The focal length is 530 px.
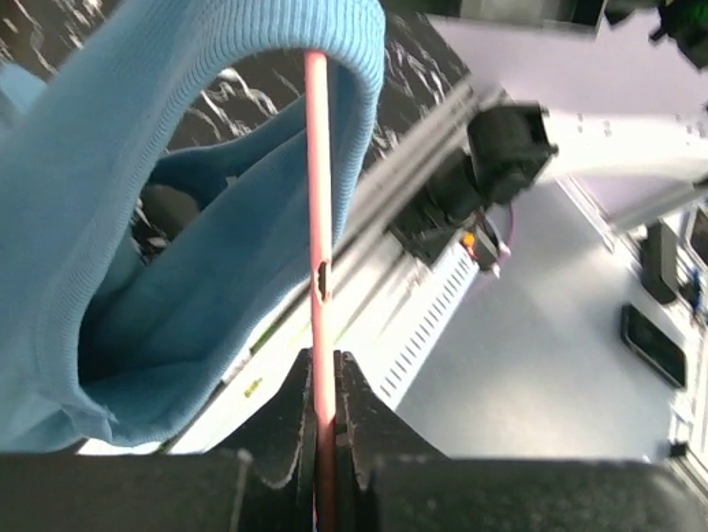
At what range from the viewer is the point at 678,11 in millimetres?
380

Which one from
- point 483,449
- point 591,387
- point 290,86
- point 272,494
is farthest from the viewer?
point 591,387

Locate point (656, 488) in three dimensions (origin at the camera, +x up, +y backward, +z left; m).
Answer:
(-0.014, -0.033, -0.019)

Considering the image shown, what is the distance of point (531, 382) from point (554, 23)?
16.87 inches

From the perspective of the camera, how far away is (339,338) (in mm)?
489

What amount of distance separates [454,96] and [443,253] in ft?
0.915

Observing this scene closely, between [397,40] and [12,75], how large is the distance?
1.632ft

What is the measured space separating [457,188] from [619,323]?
1.197 ft

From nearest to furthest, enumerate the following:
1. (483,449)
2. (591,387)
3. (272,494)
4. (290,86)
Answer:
(272,494), (483,449), (290,86), (591,387)

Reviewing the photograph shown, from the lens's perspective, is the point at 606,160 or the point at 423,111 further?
the point at 423,111

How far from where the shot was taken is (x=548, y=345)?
65.9 centimetres

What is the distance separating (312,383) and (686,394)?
87.9 centimetres

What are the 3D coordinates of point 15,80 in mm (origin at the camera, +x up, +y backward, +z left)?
(139, -394, 253)

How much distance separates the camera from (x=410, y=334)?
539 mm

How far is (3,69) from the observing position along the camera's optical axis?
39.2 centimetres

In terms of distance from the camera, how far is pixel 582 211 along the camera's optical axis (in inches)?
33.19

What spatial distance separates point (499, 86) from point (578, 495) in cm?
89.9

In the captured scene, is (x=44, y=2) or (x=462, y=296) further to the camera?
(x=462, y=296)

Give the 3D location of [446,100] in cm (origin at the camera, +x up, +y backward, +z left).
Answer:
(23.0, -75.3, -12.8)

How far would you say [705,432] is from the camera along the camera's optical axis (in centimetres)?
78.9

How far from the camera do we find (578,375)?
669 millimetres

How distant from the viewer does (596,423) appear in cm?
65.2
